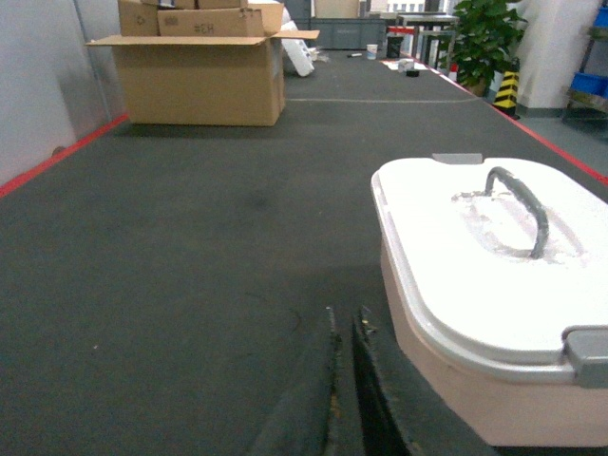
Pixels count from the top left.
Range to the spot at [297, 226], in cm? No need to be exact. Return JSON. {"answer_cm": 67}
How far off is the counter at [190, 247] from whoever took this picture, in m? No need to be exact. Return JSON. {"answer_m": 0.61}
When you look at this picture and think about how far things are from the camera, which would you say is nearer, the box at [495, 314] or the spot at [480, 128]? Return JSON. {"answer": "box at [495, 314]"}
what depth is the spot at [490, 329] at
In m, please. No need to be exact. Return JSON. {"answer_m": 0.25}
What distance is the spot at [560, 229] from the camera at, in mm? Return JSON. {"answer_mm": 352}
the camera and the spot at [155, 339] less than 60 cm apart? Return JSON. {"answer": true}
